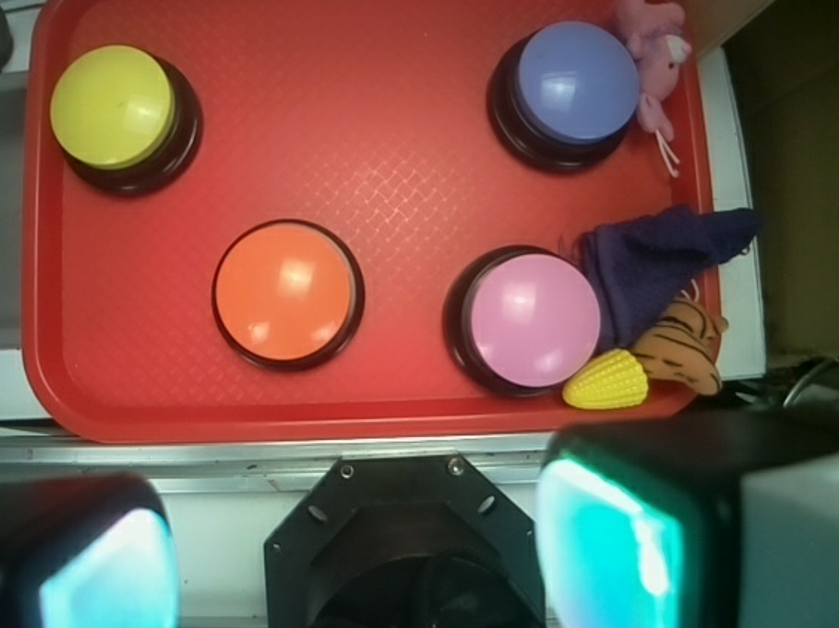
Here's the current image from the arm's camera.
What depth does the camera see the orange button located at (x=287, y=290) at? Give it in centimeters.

Its depth is about 25.9 cm.

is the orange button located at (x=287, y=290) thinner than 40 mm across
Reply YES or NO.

NO

